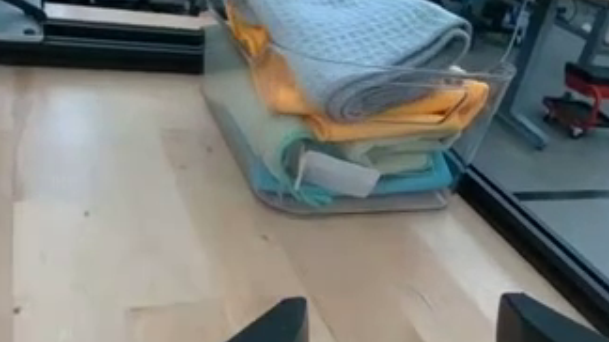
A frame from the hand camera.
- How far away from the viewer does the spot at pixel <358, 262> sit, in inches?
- Estimated at 13.9 in.
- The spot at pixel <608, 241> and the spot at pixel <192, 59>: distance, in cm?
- Somewhere around 213.2 cm.
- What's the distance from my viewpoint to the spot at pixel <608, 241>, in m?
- 2.239 m.
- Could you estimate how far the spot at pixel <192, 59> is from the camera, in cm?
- 56.4 cm or so.
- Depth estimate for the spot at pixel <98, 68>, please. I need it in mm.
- About 536 mm from the camera.
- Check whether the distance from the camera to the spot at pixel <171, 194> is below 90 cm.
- Yep.
